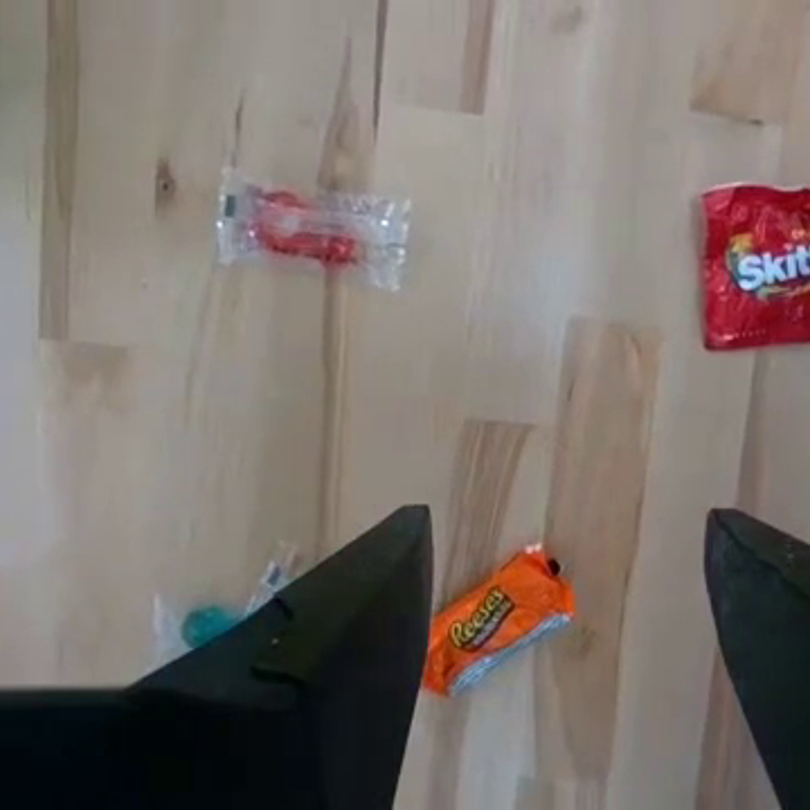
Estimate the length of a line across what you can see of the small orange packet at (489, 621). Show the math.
True span ~ 3.6 cm
Edge pixels: (467, 587), (511, 655)
Apparent span = sqrt((511 - 467)**2 + (655 - 587)**2) = 81 px
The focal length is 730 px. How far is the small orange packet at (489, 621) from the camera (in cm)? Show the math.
Distance from the camera = focal length * true span / apparent span = 730 * 3.6 / 81 = 32.4 cm
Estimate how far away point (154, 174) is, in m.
0.295
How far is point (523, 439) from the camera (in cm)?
32.2
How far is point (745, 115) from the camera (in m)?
0.314
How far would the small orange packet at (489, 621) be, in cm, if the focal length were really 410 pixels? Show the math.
Distance from the camera = focal length * true span / apparent span = 410 * 3.6 / 81 = 18.2 cm
